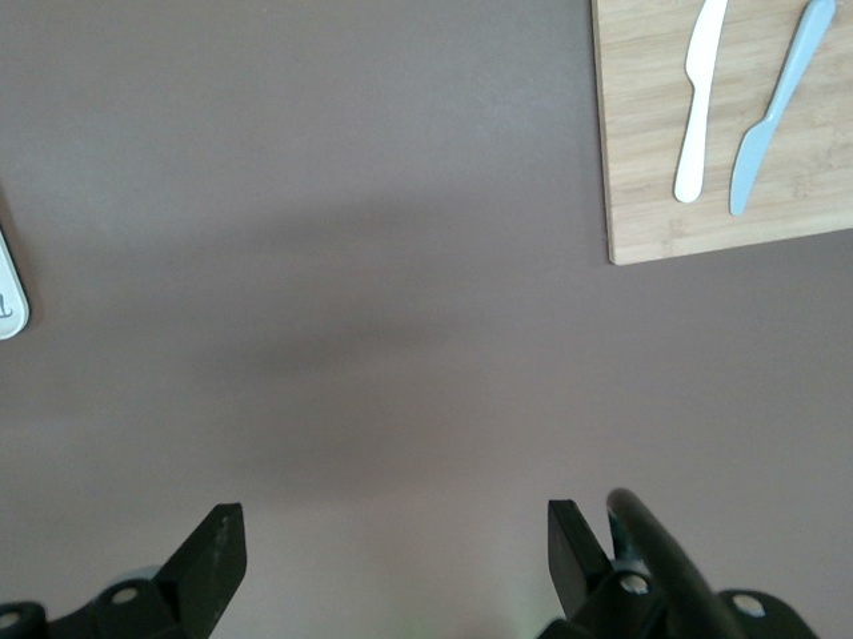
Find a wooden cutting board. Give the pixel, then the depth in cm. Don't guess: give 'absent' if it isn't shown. <727, 133>, 43.8 centimeters
